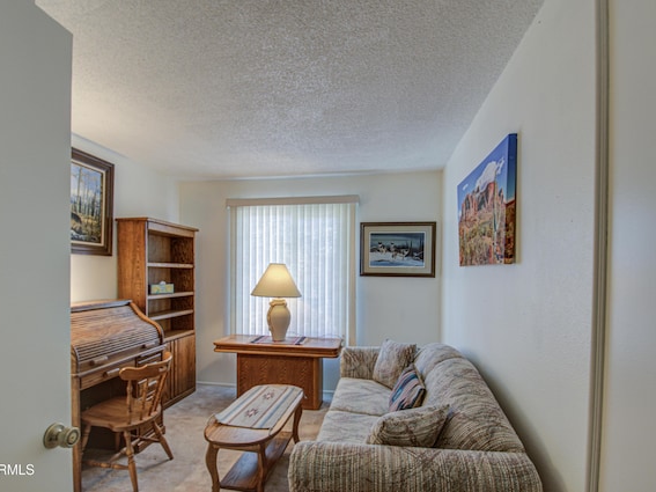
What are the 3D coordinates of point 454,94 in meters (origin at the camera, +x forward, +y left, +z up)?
(2.01, -0.74, 0.89)

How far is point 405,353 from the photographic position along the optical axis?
286cm

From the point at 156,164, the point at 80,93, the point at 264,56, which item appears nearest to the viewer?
the point at 264,56

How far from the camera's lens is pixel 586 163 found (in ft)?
3.35

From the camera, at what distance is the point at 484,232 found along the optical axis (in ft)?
6.34

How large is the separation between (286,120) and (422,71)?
102 cm

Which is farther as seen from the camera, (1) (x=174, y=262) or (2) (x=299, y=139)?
(1) (x=174, y=262)

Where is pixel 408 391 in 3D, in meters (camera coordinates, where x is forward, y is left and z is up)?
(2.09, -0.49, -0.89)

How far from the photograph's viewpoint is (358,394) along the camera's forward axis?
262 cm

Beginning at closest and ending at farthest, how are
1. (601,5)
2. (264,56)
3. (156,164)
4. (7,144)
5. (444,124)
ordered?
(7,144)
(601,5)
(264,56)
(444,124)
(156,164)

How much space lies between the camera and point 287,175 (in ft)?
13.0

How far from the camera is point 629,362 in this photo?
86cm

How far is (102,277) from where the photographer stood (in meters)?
3.00

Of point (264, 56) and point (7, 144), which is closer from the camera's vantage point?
point (7, 144)

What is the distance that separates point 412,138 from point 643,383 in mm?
2278

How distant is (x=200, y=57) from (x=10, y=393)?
1.52 m

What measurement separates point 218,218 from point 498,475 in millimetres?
3731

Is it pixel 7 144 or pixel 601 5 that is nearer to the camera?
pixel 7 144

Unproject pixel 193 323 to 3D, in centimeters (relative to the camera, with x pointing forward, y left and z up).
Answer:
(388, 155, -89)

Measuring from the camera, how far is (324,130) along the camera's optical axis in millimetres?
2580

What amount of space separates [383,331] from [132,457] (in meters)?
2.53

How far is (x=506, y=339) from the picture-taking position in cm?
168

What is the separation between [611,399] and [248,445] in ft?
5.54
